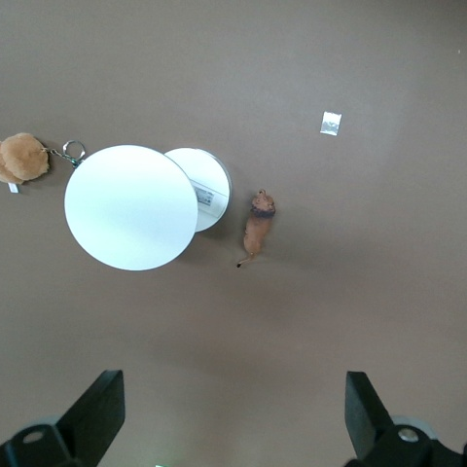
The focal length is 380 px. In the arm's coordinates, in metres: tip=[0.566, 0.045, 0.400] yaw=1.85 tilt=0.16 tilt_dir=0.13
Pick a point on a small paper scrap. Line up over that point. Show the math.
Small paper scrap: at (332, 123)
Where the gripper would land: (258, 219)
Gap right in the image ≈ 0.105 m
Gap up in the image ≈ 0.125 m
Image right, in the arm's axes = (cos(yaw), sin(yaw)) = (cos(1.85), sin(1.85)) = (-0.276, 0.961)
Image up, in the arm's axes = (-sin(yaw), cos(yaw)) = (-0.961, -0.276)
Move = gap right · image right + gap up · image up = 0.105 · (-0.276, 0.961) + 0.125 · (-0.961, -0.276) = (-0.149, 0.066) m
Target = tip + move = (0.566, 0.045) + (-0.149, 0.066) = (0.417, 0.111) m
Distance to move = √((-0.149)² + 0.066²) = 0.163 m
Already lined up (within 0.02 m)? 0.163 ≥ 0.02, so no
